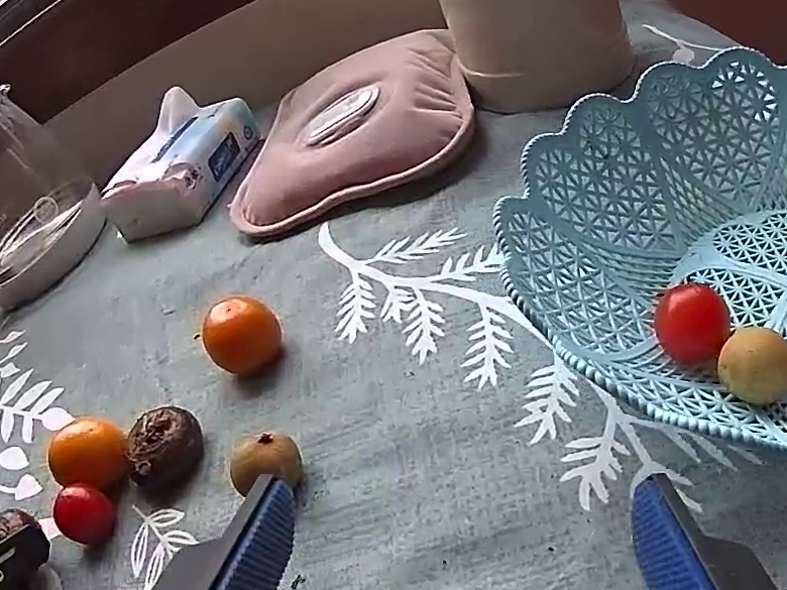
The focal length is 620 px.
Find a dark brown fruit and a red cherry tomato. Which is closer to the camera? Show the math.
Dark brown fruit: at (163, 439), depth: about 25.0 cm
Red cherry tomato: at (691, 316), depth: about 19.9 cm
Depths: 19.9 < 25.0
Closer to the camera: red cherry tomato
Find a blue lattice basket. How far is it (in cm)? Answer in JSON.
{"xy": [742, 174], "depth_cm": 26.1}
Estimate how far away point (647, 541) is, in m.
0.109
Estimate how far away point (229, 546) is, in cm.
9.4
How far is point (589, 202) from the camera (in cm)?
25.3
